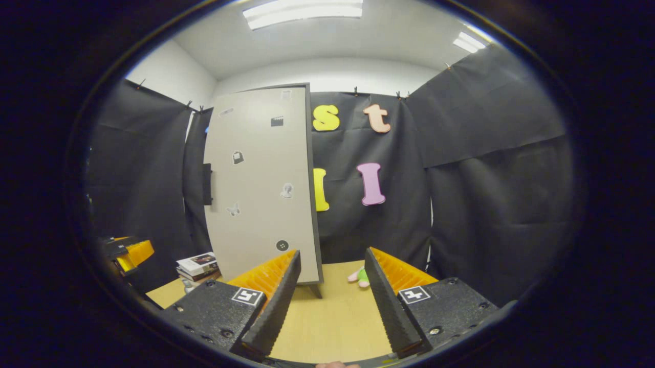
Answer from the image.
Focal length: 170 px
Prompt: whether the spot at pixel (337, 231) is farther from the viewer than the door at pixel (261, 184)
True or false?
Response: true

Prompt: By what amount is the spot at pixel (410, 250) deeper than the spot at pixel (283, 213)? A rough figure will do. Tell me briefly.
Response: Estimated 71 cm.

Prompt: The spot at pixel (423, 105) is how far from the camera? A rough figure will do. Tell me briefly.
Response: 111 cm from the camera.

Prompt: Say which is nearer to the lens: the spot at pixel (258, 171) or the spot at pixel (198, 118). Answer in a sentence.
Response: The spot at pixel (258, 171) is nearer the lens.

